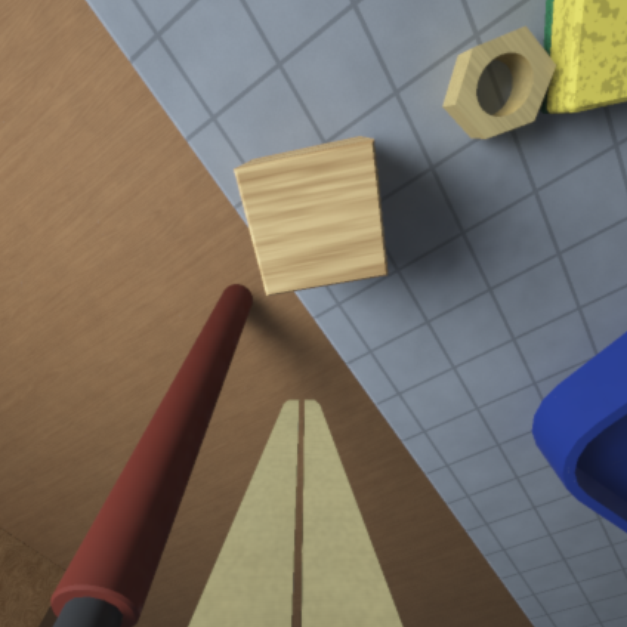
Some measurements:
farther from camera: the block at (315, 215) than the surface at (536, 558)? (yes/no) -> no
Does the gap between the lens and the nut at (524, 89) exceed 13 cm? (yes/no) -> yes
Assess if the surface at (157, 195) is at a larger distance from the camera than the surface at (86, 414). (yes/no) -> no
The surface at (462, 553) or the surface at (278, 324): which one is farther away from the camera? -> That's the surface at (462, 553).
What's the depth to the surface at (139, 422)? Answer in cm. -> The surface at (139, 422) sits about 130.9 cm away.
